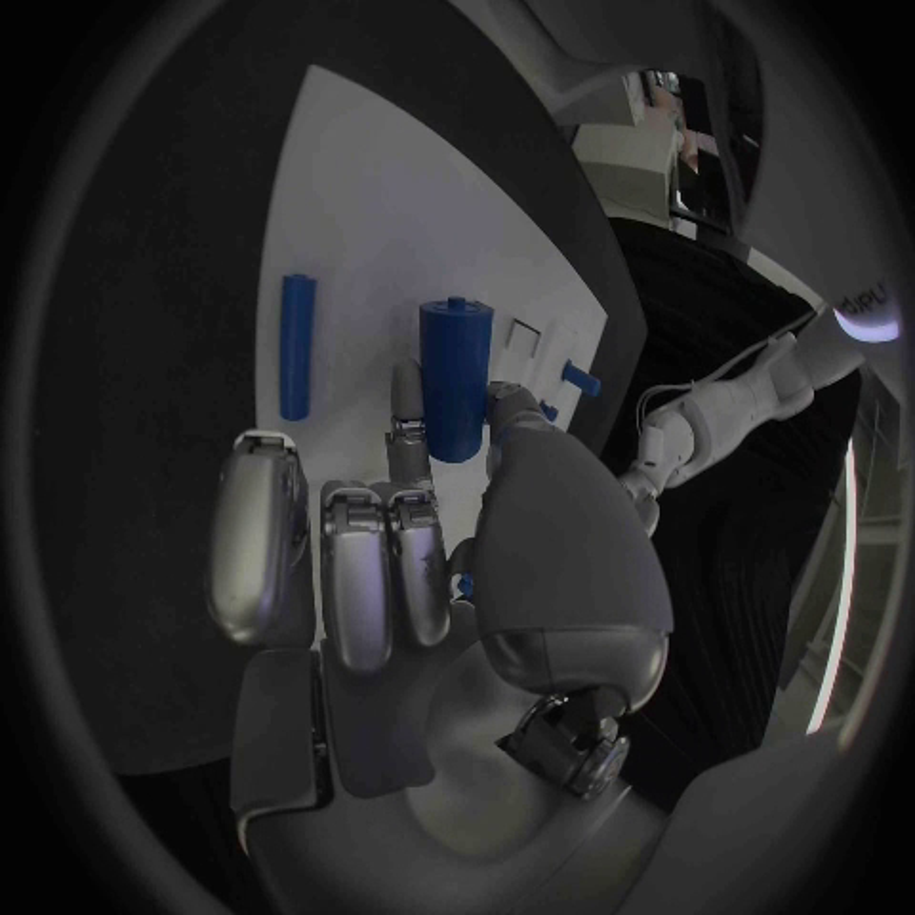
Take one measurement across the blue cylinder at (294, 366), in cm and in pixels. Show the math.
Actual size ~ 5.2 cm
Opposite edges: (292, 420), (299, 275)
Size in the image = sqrt((299 - 292)**2 + (420 - 275)**2) = 145 px
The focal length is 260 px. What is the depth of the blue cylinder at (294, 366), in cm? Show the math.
Distance = focal length * actual size / size in the image = 260 * 5.2 / 145 = 9.3 cm
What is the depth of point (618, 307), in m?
0.31
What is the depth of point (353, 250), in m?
0.10
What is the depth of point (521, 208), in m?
0.14
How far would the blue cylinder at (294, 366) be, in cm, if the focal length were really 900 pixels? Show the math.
Distance = focal length * actual size / size in the image = 900 * 5.2 / 145 = 32.3 cm
